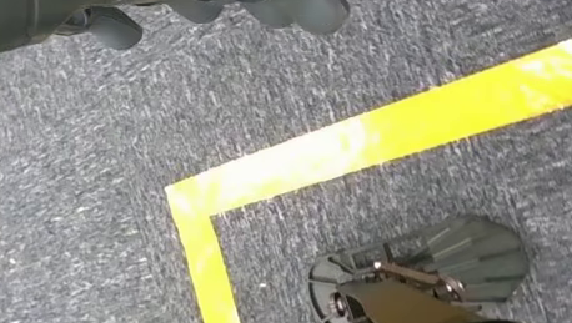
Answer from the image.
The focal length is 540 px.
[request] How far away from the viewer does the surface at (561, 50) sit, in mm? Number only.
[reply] 454
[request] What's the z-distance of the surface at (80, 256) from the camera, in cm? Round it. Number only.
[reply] 65
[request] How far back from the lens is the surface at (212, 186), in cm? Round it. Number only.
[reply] 57
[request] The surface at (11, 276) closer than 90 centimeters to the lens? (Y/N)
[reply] Y
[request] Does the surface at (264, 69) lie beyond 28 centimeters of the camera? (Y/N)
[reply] Y
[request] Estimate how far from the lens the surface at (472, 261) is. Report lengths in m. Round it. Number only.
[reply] 0.47
